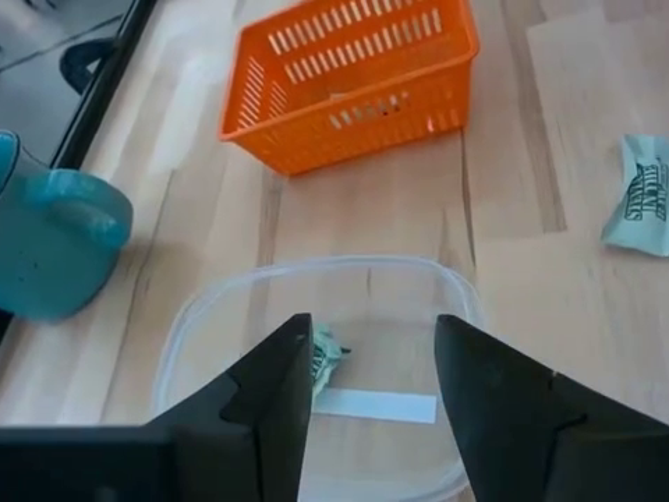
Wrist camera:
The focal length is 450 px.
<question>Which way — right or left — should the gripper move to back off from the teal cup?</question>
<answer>Right</answer>
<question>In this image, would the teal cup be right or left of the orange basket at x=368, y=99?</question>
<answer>Left</answer>
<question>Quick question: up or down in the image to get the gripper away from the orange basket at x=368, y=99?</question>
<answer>Down</answer>
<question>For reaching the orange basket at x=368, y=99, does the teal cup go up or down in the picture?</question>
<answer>Up</answer>
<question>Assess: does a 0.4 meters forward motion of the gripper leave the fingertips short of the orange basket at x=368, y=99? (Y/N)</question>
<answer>N</answer>
